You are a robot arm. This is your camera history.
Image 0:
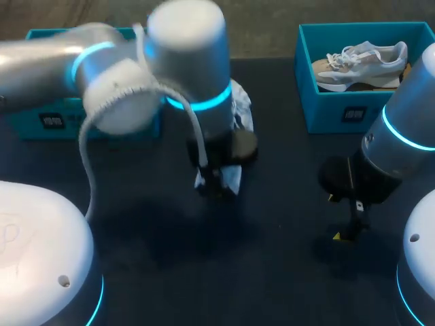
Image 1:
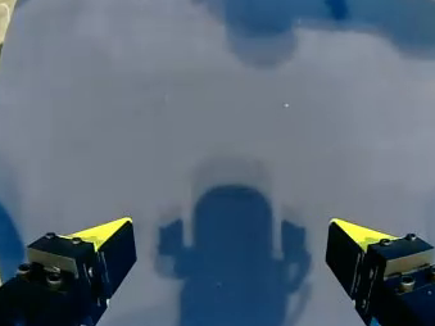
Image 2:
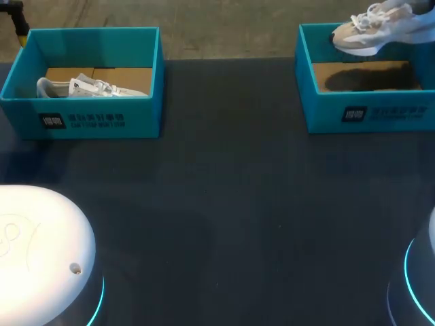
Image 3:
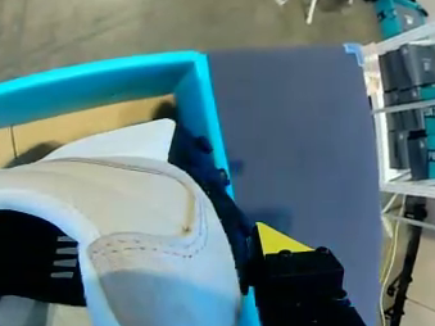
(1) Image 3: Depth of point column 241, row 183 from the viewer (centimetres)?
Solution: Depth: 34.9 centimetres.
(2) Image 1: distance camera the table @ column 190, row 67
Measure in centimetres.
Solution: Its depth is about 24.3 centimetres.
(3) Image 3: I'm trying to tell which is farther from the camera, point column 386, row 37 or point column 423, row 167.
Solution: Point column 386, row 37 is further away.
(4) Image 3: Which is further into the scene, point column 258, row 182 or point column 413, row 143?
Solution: That would be point column 413, row 143.
